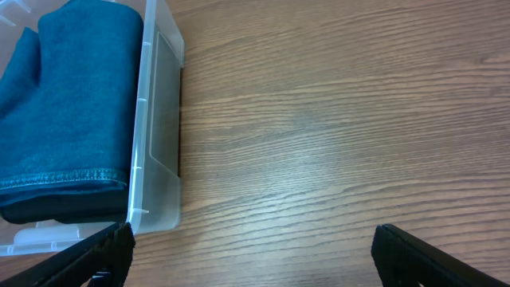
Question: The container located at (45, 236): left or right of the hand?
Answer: left

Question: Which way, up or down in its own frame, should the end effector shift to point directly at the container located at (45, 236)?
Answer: down

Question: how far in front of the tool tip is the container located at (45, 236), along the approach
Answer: about 6.3 in

